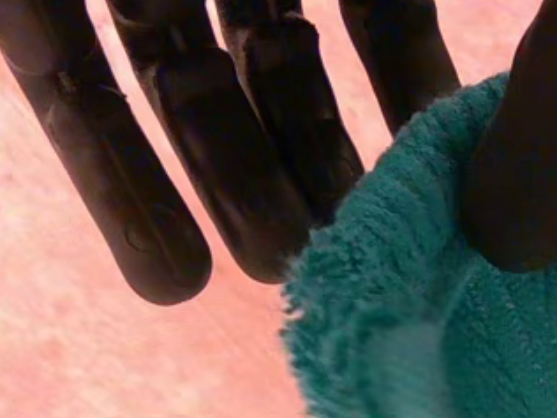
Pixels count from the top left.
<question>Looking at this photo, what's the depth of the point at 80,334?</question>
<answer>0.636m</answer>
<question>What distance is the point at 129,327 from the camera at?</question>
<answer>0.648m</answer>
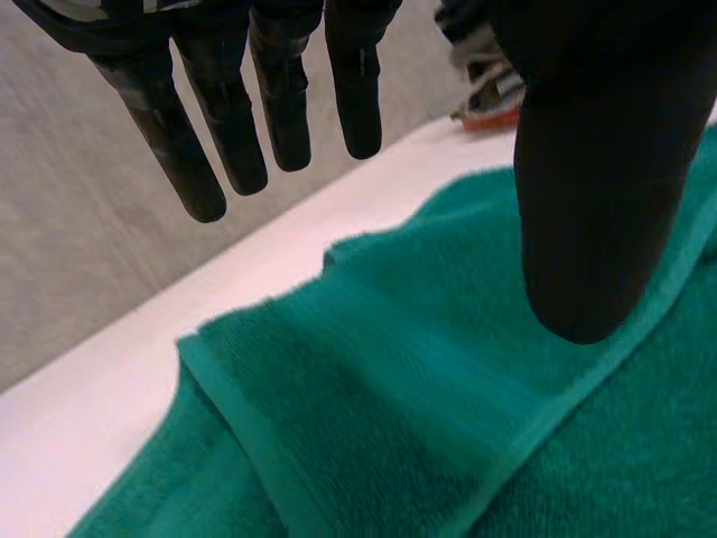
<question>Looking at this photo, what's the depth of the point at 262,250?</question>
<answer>0.583m</answer>
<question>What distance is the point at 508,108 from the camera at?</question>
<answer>0.567m</answer>
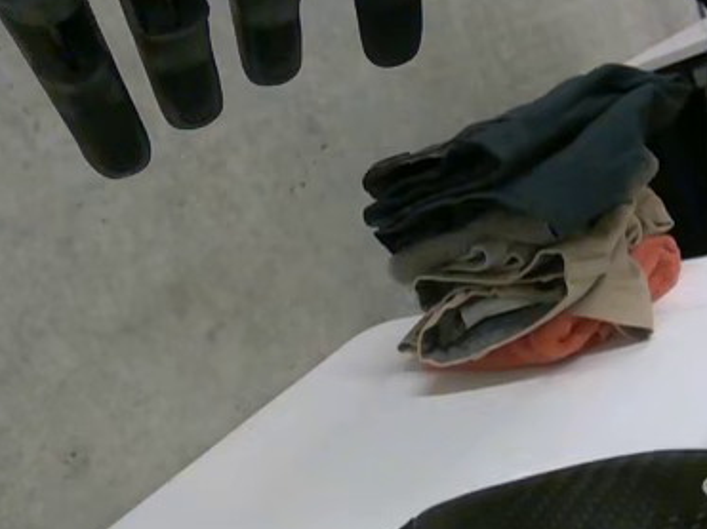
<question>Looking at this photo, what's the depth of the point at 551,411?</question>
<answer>0.544m</answer>
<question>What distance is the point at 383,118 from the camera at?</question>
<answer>1.154m</answer>
